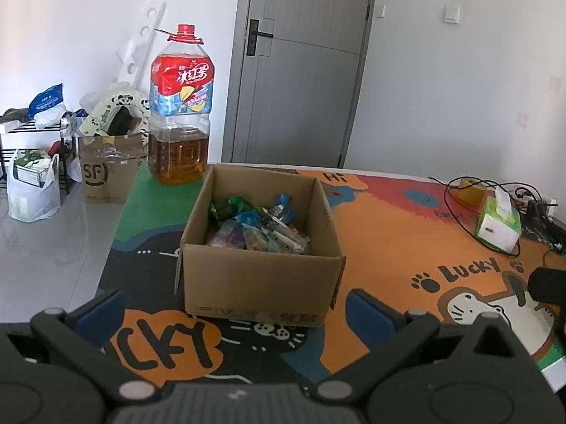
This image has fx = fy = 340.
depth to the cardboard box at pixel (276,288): 313mm
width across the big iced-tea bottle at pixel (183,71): 110mm
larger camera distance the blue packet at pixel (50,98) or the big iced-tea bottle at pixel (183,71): The blue packet
